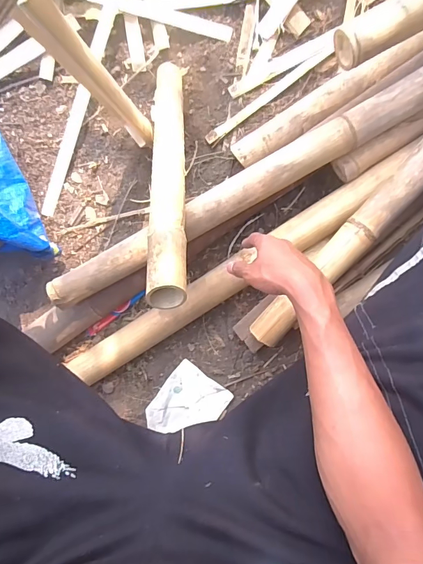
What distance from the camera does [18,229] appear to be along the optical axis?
64.0 centimetres

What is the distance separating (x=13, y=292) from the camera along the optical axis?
2.608 ft

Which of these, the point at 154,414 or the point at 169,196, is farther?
the point at 154,414

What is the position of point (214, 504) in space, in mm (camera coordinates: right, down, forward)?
(3, 230, 375)

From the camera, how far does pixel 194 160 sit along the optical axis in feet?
2.530

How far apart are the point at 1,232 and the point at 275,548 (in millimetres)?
594

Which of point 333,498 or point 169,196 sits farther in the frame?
point 169,196

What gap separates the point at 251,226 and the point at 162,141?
9.33 inches

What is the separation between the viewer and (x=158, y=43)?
77.3 cm

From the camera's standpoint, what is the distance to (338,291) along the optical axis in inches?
27.99

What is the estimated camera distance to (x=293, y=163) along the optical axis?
23.90 inches

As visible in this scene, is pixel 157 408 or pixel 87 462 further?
pixel 157 408

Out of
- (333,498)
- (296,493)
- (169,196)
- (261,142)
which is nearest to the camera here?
(333,498)

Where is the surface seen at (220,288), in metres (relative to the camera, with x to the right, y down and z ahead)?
(0.017, 0.012, 0.683)

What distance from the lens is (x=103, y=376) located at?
0.723 m

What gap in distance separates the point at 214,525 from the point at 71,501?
5.81 inches

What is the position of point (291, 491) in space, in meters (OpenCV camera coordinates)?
(0.082, 0.215, 0.376)

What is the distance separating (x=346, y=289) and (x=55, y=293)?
1.764 ft

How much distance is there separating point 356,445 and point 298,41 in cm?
76.9

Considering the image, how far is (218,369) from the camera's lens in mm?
748

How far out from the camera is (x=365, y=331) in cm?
48.1

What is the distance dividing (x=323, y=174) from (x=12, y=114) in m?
0.666

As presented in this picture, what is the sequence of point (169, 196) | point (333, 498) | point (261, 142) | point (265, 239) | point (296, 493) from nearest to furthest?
point (333, 498), point (296, 493), point (265, 239), point (169, 196), point (261, 142)
